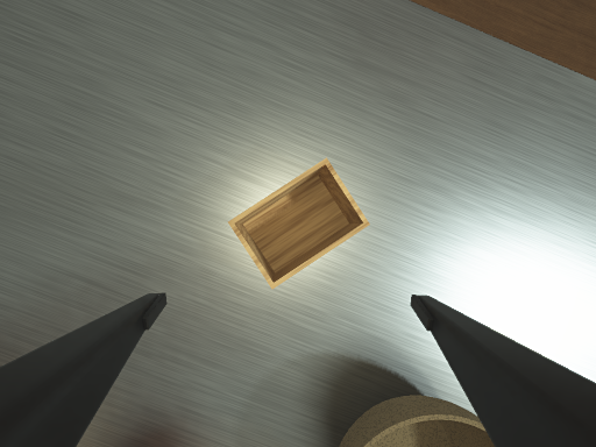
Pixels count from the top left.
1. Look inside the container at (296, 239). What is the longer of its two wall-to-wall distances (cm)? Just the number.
6.8
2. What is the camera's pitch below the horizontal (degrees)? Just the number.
87
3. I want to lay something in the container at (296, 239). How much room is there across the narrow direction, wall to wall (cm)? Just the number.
4.5
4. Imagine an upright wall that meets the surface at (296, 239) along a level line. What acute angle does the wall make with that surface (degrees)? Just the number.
90
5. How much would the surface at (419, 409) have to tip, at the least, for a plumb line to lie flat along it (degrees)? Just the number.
3
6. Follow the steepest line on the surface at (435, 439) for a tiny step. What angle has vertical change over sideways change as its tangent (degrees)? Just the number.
0
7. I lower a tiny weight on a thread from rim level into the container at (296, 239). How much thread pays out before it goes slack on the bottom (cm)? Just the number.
4.7
